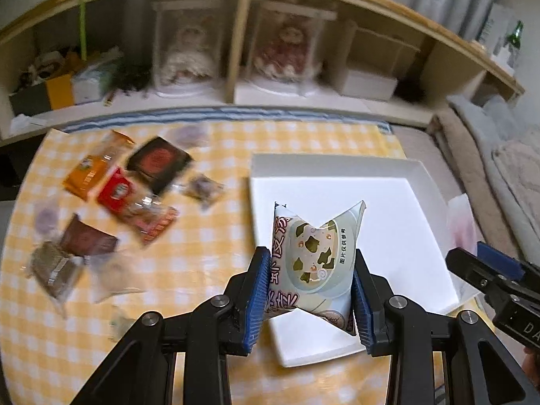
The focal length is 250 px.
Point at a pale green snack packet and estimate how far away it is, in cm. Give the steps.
Pixel: (318, 252)
Edges: (272, 255), (354, 266)
Apparent size = sqrt((354 - 272)^2 + (266 - 255)^2) = 83 px
Real size: about 3.4 cm
Distance from the camera = focal length * real size / apparent size = 250 * 3.4 / 83 = 10.2 cm
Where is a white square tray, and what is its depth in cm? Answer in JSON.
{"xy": [385, 169], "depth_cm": 42.7}
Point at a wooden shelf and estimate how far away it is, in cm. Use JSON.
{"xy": [239, 35], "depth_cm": 35.2}
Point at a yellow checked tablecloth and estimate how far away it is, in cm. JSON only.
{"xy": [212, 232], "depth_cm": 29.4}
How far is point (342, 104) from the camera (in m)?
0.570
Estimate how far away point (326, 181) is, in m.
0.396
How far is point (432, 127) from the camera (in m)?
0.635
